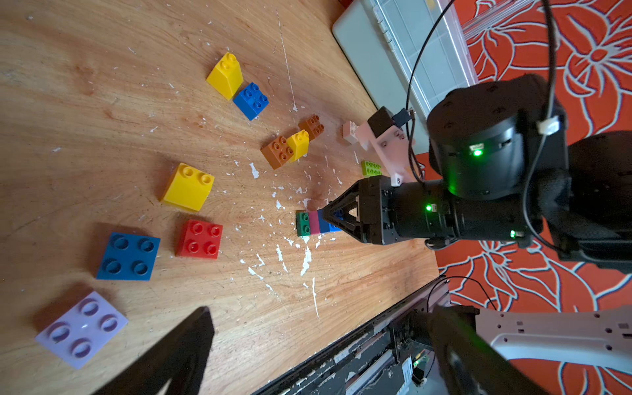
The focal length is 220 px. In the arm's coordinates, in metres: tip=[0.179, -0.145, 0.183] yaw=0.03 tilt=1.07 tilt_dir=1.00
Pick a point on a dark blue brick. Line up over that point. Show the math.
Dark blue brick: pixel (127, 257)
Where the gripper would land: (187, 294)
Error right in the image ≈ -0.053 m
Error up in the image ≈ 0.028 m
Image right, in the arm's axes = (cos(yaw), sin(yaw)) = (cos(0.03), sin(0.03)) = (1.000, 0.030)
Image up, in the arm's axes = (-sin(yaw), cos(yaw)) = (-0.030, 1.000)
Move = error right × image right + error up × image up = -0.053 × (1.000, 0.030) + 0.028 × (-0.030, 1.000) = (-0.054, 0.026) m
New position = tip + move = (0.179, -0.145) + (-0.054, 0.026) = (0.125, -0.119) m
Length of the move = √((-0.054)² + 0.026²) = 0.060 m
Lined up before moving (within 0.02 m)? 0.060 ≥ 0.02, so no
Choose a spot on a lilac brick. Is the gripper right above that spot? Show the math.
Lilac brick: pixel (80, 328)
Where the gripper would land: (187, 294)
Error right in the image ≈ -0.067 m
Error up in the image ≈ -0.015 m
Image right, in the arm's axes = (cos(yaw), sin(yaw)) = (cos(0.03), sin(0.03)) = (1.000, 0.030)
Image up, in the arm's axes = (-sin(yaw), cos(yaw)) = (-0.030, 1.000)
Move = error right × image right + error up × image up = -0.067 × (1.000, 0.030) + (-0.015) × (-0.030, 1.000) = (-0.067, -0.017) m
New position = tip + move = (0.179, -0.145) + (-0.067, -0.017) = (0.112, -0.162) m
Length of the move = √((-0.067)² + (-0.017)²) = 0.069 m
Lined up (within 0.02 m)? 0.069 ≥ 0.02, so no
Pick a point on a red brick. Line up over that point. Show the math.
Red brick: pixel (199, 238)
Where the gripper would land: (187, 294)
Error right in the image ≈ -0.005 m (measured in the arm's xy plane; from this camera angle, the point appears right of the landing spot)
Error up in the image ≈ 0.045 m
Image right, in the arm's axes = (cos(yaw), sin(yaw)) = (cos(0.03), sin(0.03)) = (1.000, 0.030)
Image up, in the arm's axes = (-sin(yaw), cos(yaw)) = (-0.030, 1.000)
Move = error right × image right + error up × image up = -0.005 × (1.000, 0.030) + 0.045 × (-0.030, 1.000) = (-0.006, 0.045) m
New position = tip + move = (0.179, -0.145) + (-0.006, 0.045) = (0.173, -0.100) m
Length of the move = √((-0.006)² + 0.045²) = 0.045 m
Lined up before moving (within 0.02 m)? 0.045 ≥ 0.02, so no
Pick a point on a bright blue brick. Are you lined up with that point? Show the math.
Bright blue brick: pixel (251, 101)
Where the gripper would land: (187, 294)
Error right in the image ≈ 0.029 m
Error up in the image ≈ 0.211 m
Image right, in the arm's axes = (cos(yaw), sin(yaw)) = (cos(0.03), sin(0.03)) = (1.000, 0.030)
Image up, in the arm's axes = (-sin(yaw), cos(yaw)) = (-0.030, 1.000)
Move = error right × image right + error up × image up = 0.029 × (1.000, 0.030) + 0.211 × (-0.030, 1.000) = (0.023, 0.212) m
New position = tip + move = (0.179, -0.145) + (0.023, 0.212) = (0.202, 0.067) m
Length of the move = √(0.023² + 0.212²) = 0.213 m
Lined up (within 0.02 m)? 0.213 ≥ 0.02, so no
